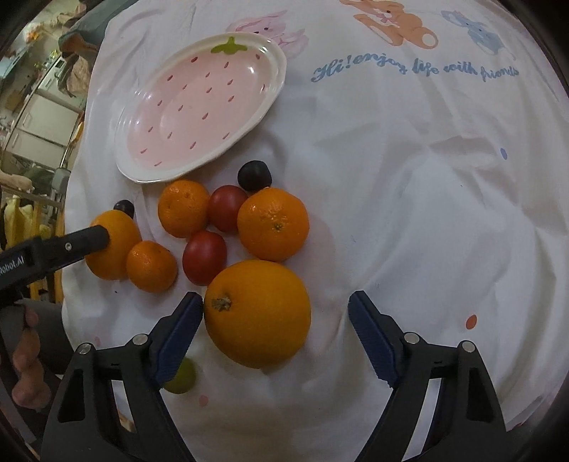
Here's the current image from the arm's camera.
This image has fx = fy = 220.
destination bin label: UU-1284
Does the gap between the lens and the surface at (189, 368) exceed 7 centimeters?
yes

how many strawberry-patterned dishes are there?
just one

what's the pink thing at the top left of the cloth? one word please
plate

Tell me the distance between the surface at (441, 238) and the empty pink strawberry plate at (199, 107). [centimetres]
Around 23.8 centimeters.

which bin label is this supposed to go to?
UU-1284

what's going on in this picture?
a black gripper is reaching over a white cloth with a bunch of round fruit-like items on it, next to an empty pink strawberry-patterned dish.

